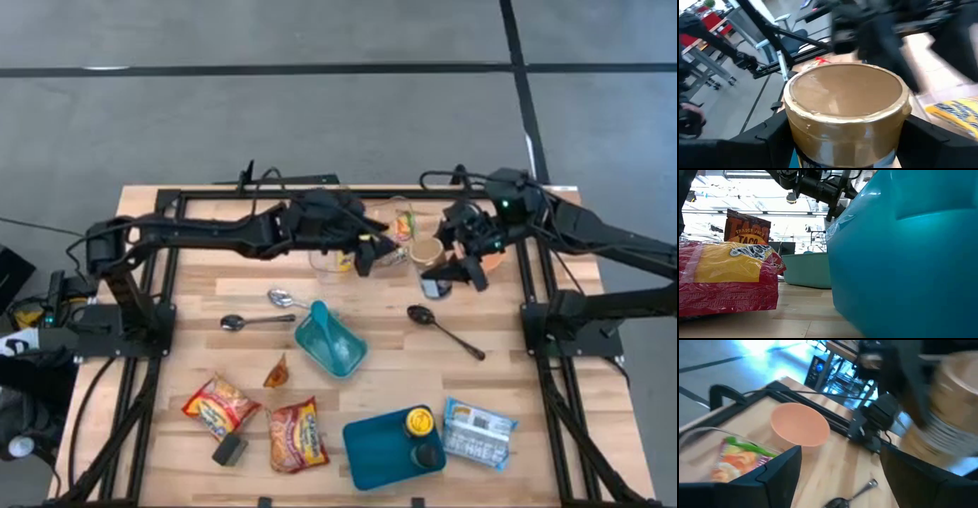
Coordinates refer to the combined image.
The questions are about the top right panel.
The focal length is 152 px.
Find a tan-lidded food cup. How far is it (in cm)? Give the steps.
Pixel: (845, 110)
Endpoints: (786, 115), (909, 115)
Apparent span = 909 − 786 = 123 px
True span ≈ 6.1 cm
Depth = focal length × true span ÷ apparent span = 152 × 6.1 ÷ 123 = 7.5 cm
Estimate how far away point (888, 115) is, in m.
0.063
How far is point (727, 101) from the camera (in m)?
2.726
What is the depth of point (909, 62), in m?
0.133
